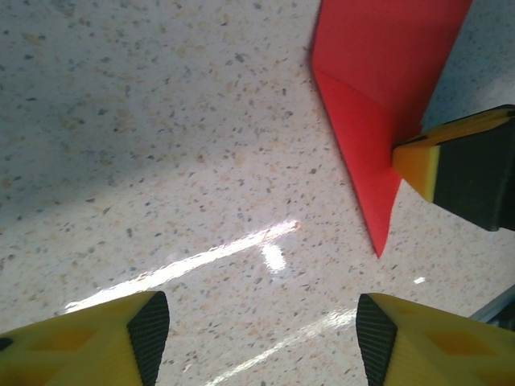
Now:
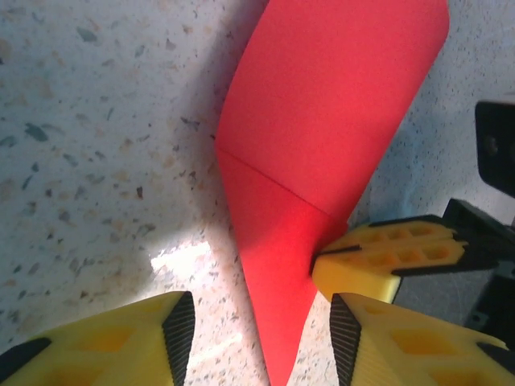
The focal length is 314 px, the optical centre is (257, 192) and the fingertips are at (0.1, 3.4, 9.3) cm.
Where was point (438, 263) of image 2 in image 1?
[479, 131]
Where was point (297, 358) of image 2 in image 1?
[389, 230]
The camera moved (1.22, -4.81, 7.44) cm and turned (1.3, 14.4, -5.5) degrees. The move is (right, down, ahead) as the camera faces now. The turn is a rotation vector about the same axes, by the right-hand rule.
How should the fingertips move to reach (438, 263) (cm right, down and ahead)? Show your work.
Same point in image 1: (479, 131)
Lens distortion: small
Corrected for the turn = (479, 131) rotated by (-1.3, -14.4, 5.5) degrees = (380, 161)
Disparity in y = 161 - 263 = -102 px
Pixels from centre = 161 - 192 = -31 px
Depth = (focal length * move down - pixels from centre * move ahead) / disparity = (314 * (-4.81) - (-31) * 7.44) / (-102) = (-1510.34 - (-230.64)) / (-102) = -1279.7 / (-102) = 12.5 cm
Right of the camera = (x - centre x) * depth / focal length = (438 - 257) * 12.5 / 314 = 7.2 cm
Down from the camera = (y - centre y) * depth / focal length = (263 - 192) * 12.5 / 314 = 2.8 cm
Offset = (right, down, depth) - fingertips = (7.2, 2.8, 12.5) - (0.1, 3.4, 9.3) = (7.1, -0.6, 3.2) cm
Between the fingers? no
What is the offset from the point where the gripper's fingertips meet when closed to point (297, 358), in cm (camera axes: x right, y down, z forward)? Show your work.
Same point in image 1: (389, 230)
Lens distortion: small
Corrected for the turn = (389, 230) rotated by (-1.3, -14.4, 5.5) degrees = (300, 243)
Disparity in y = 243 - 358 = -115 px
Pixels from centre = 243 - 192 = 51 px
Depth = (focal length * move down - pixels from centre * move ahead) / disparity = (314 * (-4.81) - 51 * 7.44) / (-115) = (-1510.34 - 379.44) / (-115) = -1889.78 / (-115) = 16.4 cm
Right of the camera = (x - centre x) * depth / focal length = (297 - 257) * 16.4 / 314 = 2.1 cm
Down from the camera = (y - centre y) * depth / focal length = (358 - 192) * 16.4 / 314 = 8.7 cm
Offset = (right, down, depth) - fingertips = (2.1, 8.7, 16.4) - (0.1, 3.4, 9.3) = (2.0, 5.3, 7.1) cm
Between the fingers? no
